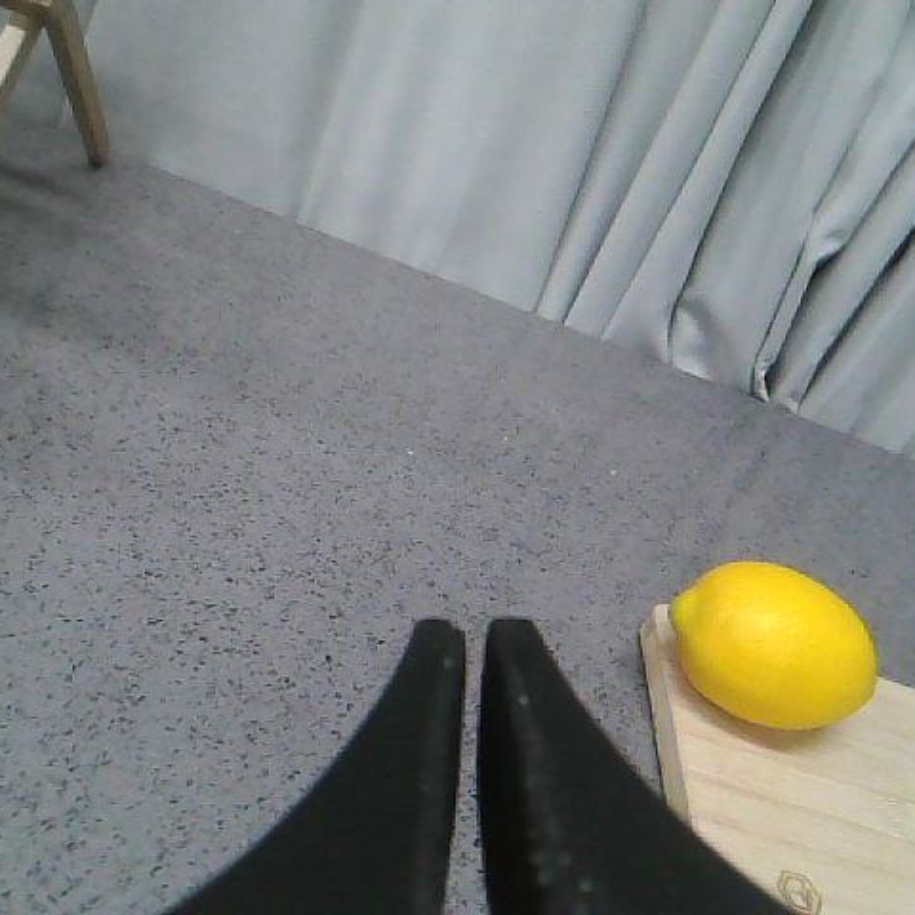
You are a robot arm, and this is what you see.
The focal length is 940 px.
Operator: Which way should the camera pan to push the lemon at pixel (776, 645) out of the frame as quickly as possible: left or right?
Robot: left
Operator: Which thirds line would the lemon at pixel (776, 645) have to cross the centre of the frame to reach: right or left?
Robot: left
